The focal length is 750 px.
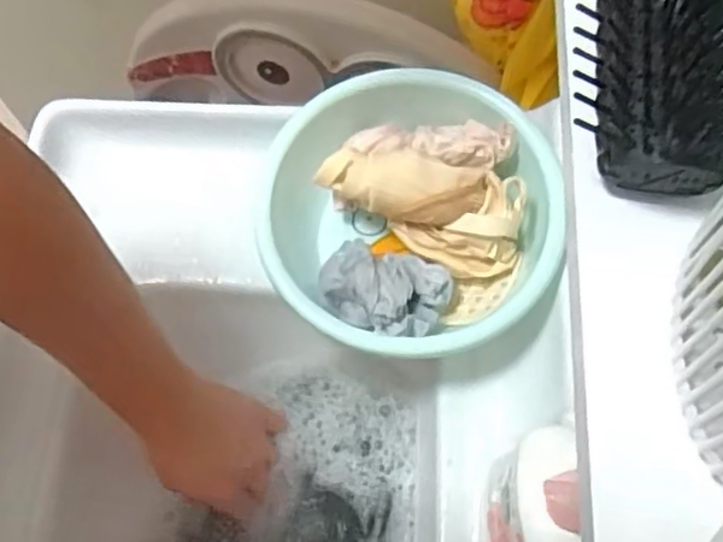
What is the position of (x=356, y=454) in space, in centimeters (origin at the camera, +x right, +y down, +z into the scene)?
(-0.5, 15.4, 62.5)

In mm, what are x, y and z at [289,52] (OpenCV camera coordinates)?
(-69, -210, 715)

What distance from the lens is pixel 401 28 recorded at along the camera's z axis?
66.6 cm

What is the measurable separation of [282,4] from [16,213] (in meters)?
0.358

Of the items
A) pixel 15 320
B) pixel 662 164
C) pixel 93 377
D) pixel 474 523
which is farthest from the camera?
pixel 474 523

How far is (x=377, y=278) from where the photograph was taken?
1.835ft

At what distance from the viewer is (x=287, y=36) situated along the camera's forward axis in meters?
0.693

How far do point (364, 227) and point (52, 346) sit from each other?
273mm

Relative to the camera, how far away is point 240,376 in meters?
0.645

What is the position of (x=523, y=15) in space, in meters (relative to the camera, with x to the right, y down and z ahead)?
(0.140, -0.221, 0.643)

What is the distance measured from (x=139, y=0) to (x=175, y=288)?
51.4 centimetres

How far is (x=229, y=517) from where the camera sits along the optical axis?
2.041ft

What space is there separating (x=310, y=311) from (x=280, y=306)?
0.325 feet

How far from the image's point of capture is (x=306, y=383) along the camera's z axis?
0.644m

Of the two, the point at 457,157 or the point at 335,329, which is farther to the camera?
the point at 457,157

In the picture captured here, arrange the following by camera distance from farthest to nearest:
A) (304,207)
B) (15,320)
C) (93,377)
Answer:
(304,207)
(93,377)
(15,320)

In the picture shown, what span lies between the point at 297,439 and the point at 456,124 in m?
0.293

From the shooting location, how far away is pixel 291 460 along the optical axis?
2.061ft

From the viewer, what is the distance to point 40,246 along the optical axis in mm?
431

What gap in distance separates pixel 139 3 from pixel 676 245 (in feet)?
2.907

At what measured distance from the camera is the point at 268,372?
0.645 m

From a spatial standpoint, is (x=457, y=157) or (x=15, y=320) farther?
(x=457, y=157)
